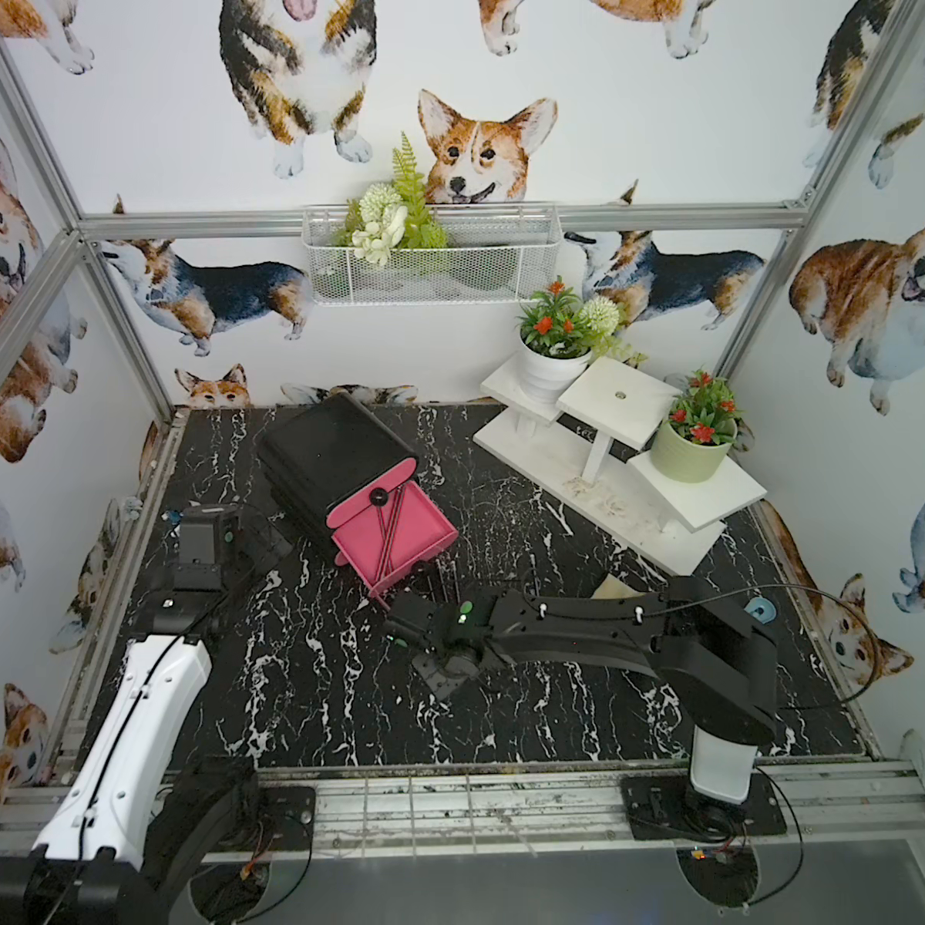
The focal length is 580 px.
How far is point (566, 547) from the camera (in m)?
1.021
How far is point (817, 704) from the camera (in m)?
0.847
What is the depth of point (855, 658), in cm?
90.2
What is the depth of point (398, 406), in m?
1.256
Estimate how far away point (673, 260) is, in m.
1.040
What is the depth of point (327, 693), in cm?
86.0
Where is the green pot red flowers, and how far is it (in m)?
(693, 442), 0.835 m
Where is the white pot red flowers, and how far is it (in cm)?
(559, 334), 92.1 cm
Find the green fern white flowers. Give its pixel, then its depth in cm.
(381, 220), 81.0 cm
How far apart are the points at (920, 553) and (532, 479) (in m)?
0.575
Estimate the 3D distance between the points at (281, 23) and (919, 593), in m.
1.143
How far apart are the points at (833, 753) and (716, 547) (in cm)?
33.5
